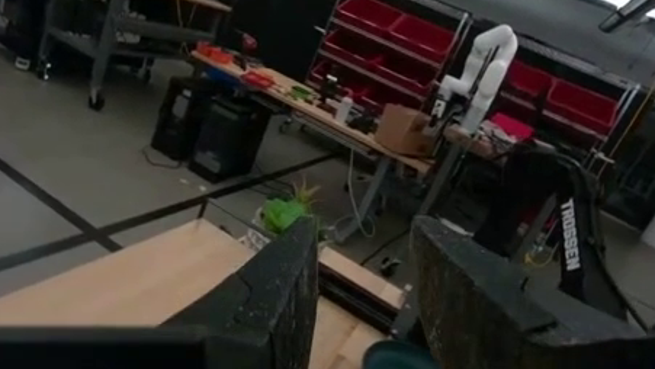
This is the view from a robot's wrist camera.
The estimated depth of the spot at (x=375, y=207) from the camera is 348.0 cm.
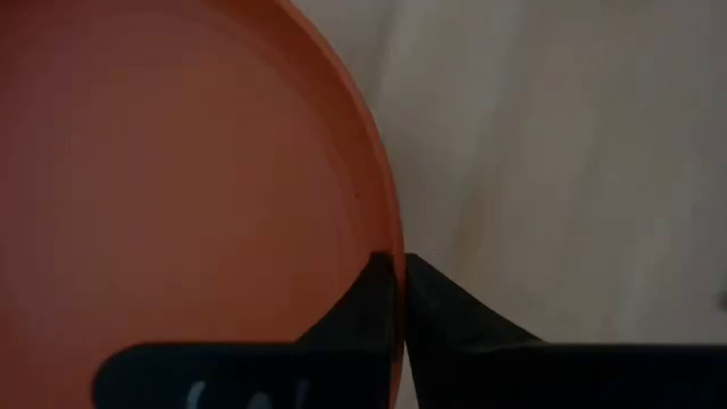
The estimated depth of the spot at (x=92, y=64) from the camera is 12.6 cm.
